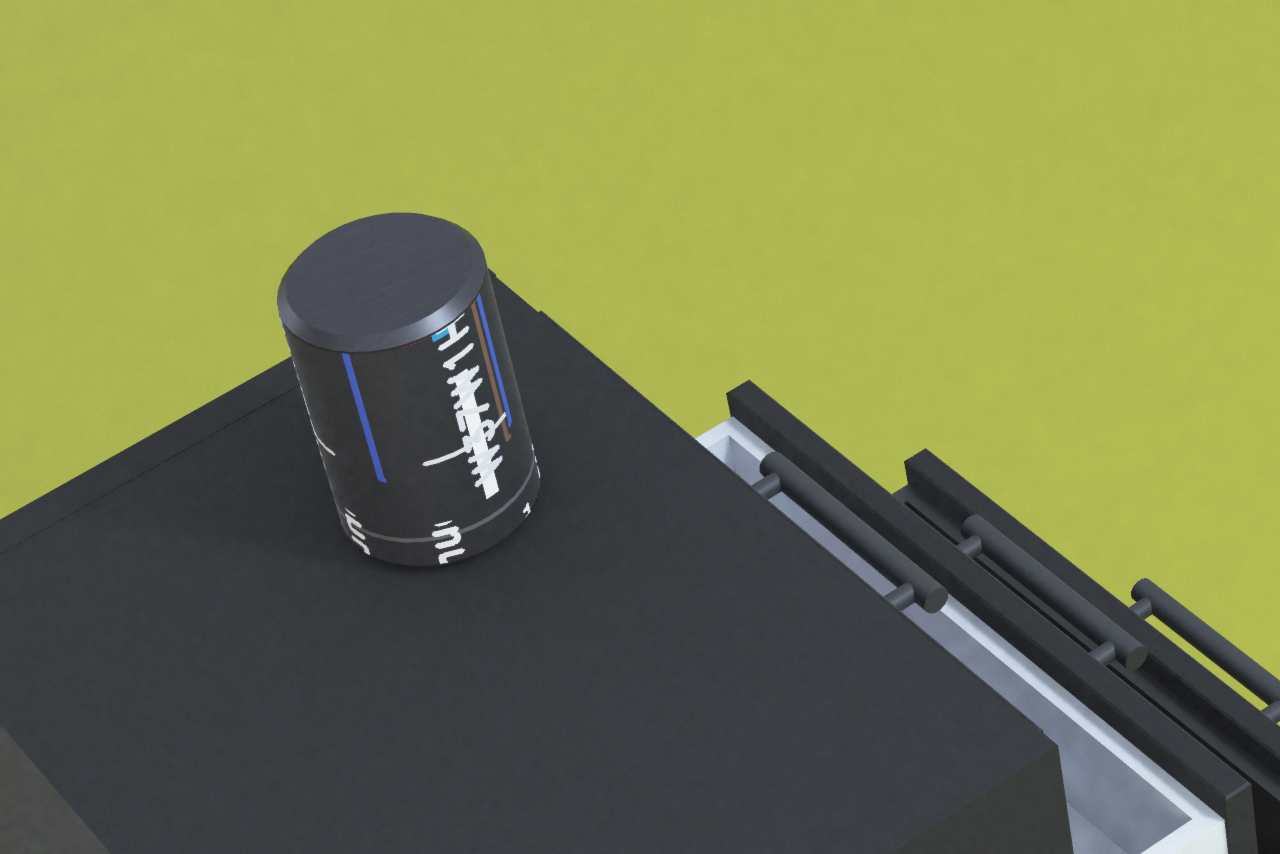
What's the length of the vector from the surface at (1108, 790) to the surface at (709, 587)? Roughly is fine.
0.2 meters
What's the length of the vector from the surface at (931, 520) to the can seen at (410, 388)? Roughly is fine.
0.4 meters
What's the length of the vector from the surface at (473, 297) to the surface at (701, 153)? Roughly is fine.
1.0 meters
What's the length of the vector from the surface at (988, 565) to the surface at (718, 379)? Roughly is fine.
0.5 meters
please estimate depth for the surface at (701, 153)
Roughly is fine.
2.3 meters
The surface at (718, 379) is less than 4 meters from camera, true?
Yes
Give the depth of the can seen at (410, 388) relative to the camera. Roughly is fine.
1.4 meters
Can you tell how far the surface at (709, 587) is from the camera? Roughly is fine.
1.4 meters
